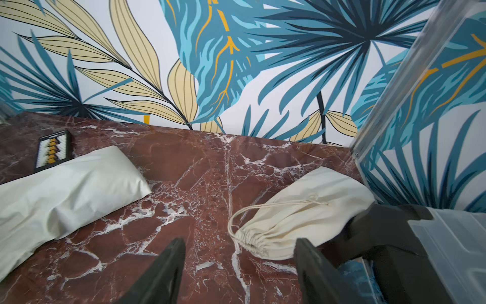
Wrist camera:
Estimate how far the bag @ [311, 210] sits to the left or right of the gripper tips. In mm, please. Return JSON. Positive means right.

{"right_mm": 115}

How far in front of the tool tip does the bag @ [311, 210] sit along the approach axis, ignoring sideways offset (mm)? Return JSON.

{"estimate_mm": 142}

